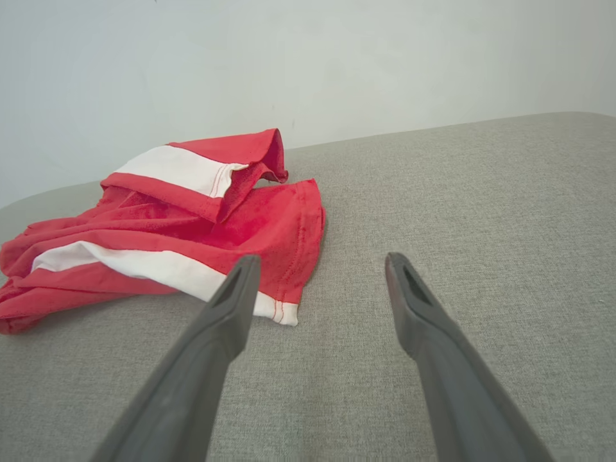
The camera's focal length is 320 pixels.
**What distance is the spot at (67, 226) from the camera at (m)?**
It's roughly 0.281 meters from the lens.

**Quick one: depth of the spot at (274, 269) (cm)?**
Maybe 20.7 centimeters.

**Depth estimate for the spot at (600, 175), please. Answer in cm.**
25.3 centimeters or so.

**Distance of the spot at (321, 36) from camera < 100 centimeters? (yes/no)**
yes

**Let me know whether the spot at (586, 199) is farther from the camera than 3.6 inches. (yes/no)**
yes

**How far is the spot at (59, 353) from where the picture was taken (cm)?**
About 23.1 centimeters.

